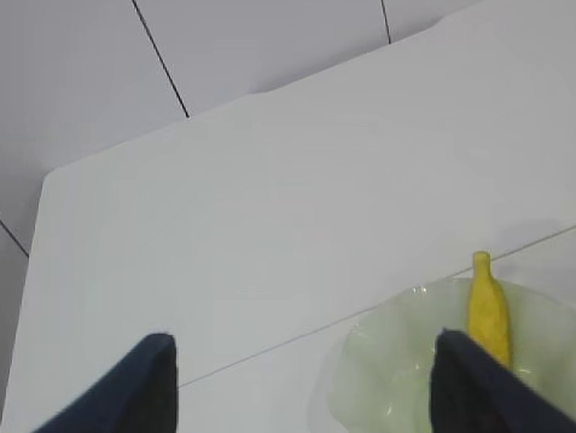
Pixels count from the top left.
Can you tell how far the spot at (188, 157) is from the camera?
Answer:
39.0 in
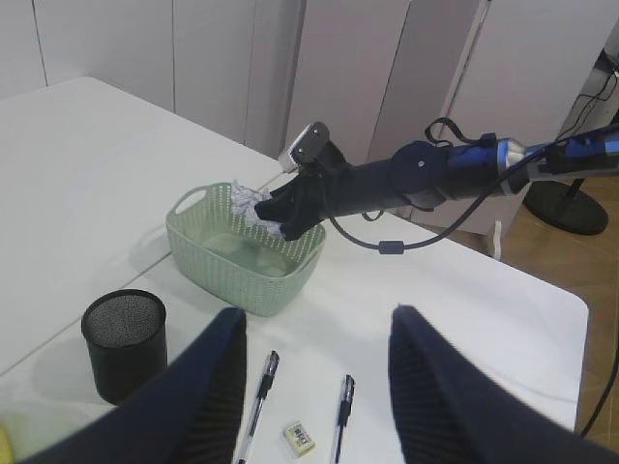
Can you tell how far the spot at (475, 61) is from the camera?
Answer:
63.0 in
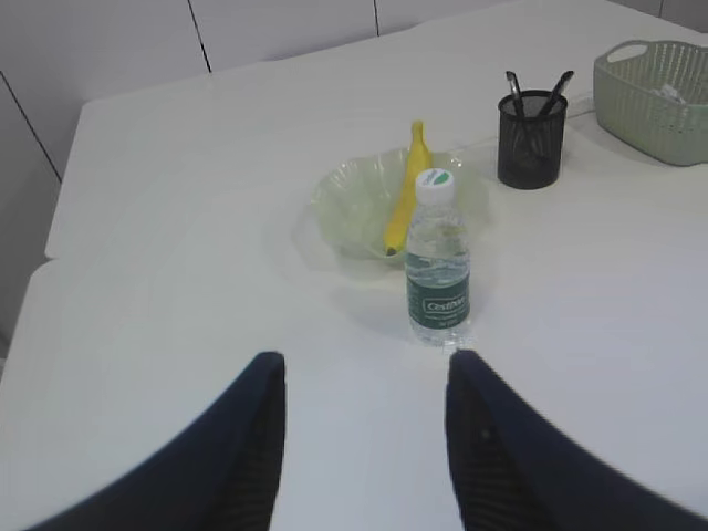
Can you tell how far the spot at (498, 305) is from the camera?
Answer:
22.1 in
